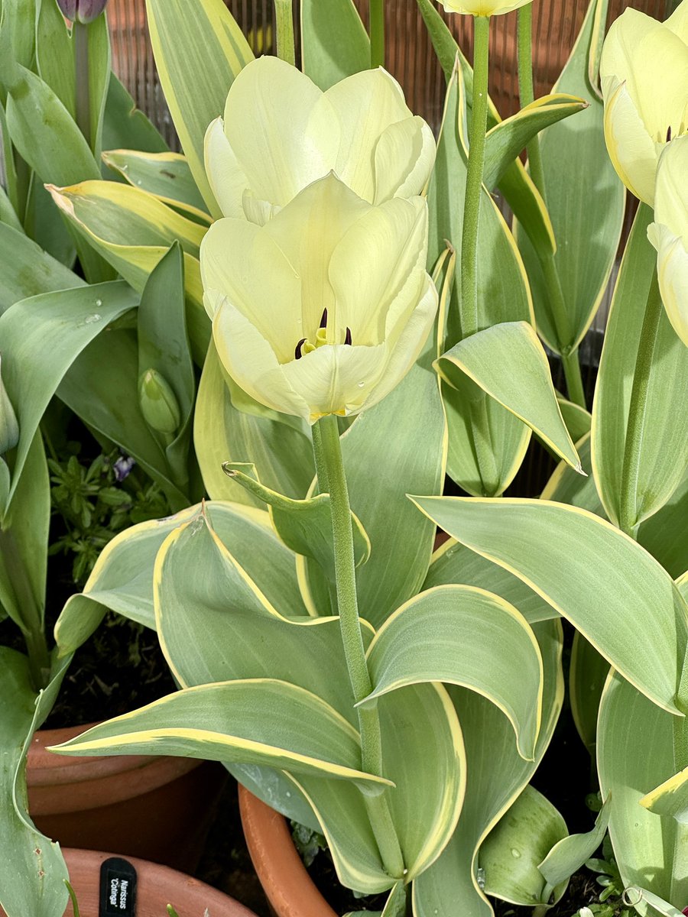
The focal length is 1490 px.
Please work out how wide the tulip petal near (280, 128) is.
a: 0.069 m
b: 0.049 m
b
Looking at this photo, what's the depth of the tulip petal near (280, 128)?
a: 0.286 m
b: 0.529 m
b
Need depth of the curved tulip leaf near (490, 308) from the camera.
a: 0.698 m
b: 0.292 m
c: 0.452 m
d: 1.080 m
a
Looking at this photo, what's the depth of the broad green leaf near (238, 730)?
a: 0.344 m
b: 1.037 m
c: 0.597 m
d: 1.801 m
c
